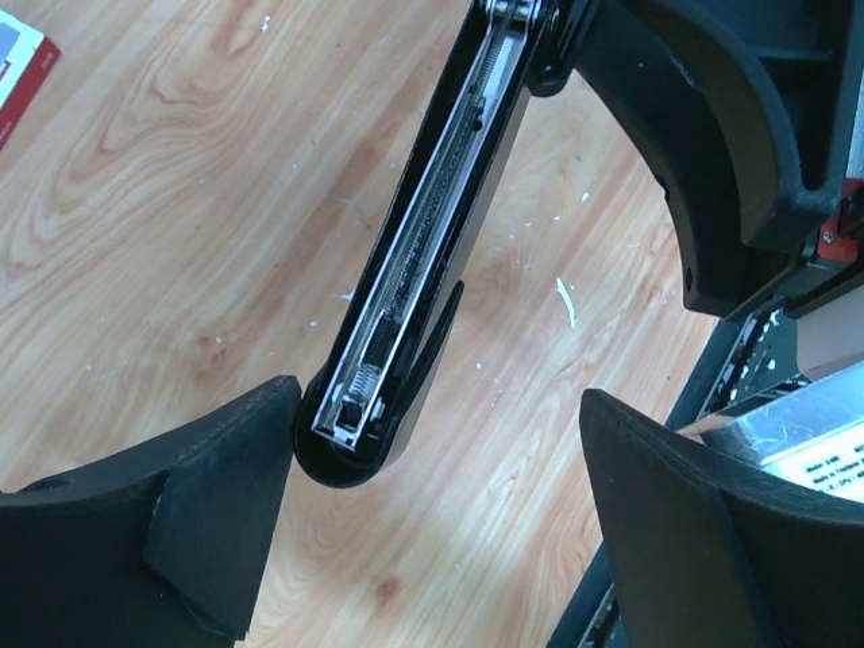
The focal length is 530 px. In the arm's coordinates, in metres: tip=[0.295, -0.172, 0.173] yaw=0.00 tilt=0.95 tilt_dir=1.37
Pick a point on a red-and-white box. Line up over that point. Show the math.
Red-and-white box: at (29, 54)
Going straight down, the gripper lands at: (366, 371)
Error right in the picture ≈ -0.168 m
Error up in the picture ≈ 0.148 m
Picture right, in the arm's axes = (cos(yaw), sin(yaw)) = (cos(0.00), sin(0.00)) = (1.000, 0.000)
Picture up, in the arm's axes = (-sin(yaw), cos(yaw)) = (0.000, 1.000)
Move = error right · picture right + error up · picture up = -0.168 · (1.000, 0.000) + 0.148 · (0.000, 1.000) = (-0.168, 0.148) m
Target = tip + move = (0.295, -0.172) + (-0.168, 0.148) = (0.127, -0.024) m
Length of the move = √((-0.168)² + 0.148²) = 0.224 m
Lined up already (within 0.02 m)? 0.224 ≥ 0.02, so no
